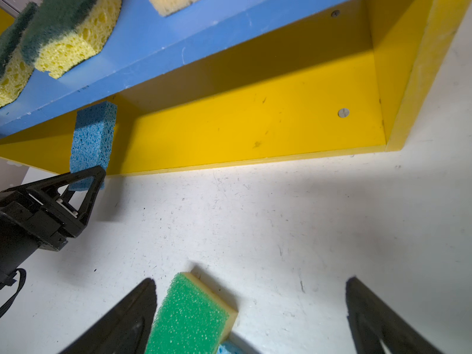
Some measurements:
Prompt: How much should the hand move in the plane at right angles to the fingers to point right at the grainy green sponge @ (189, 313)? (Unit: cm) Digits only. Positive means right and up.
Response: -5.5, -10.1

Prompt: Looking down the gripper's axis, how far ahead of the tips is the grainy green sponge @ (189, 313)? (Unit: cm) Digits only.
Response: 4.6

